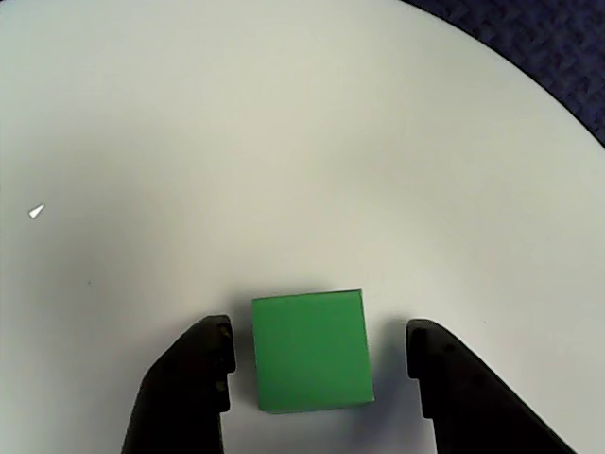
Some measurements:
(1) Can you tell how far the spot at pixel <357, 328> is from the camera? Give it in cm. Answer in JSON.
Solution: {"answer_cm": 9.6}
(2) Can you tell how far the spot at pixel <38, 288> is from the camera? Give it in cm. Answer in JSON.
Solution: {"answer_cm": 10.7}
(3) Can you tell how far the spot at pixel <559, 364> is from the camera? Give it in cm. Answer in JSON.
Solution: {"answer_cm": 10.6}
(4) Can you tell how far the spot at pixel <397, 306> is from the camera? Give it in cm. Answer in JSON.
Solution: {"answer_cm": 11.2}
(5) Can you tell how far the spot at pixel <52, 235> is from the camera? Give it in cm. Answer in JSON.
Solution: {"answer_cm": 11.1}
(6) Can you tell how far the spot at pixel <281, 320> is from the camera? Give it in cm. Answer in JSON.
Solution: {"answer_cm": 9.7}
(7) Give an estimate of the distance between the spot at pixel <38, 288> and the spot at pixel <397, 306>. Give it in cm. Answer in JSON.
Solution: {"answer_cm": 8.7}
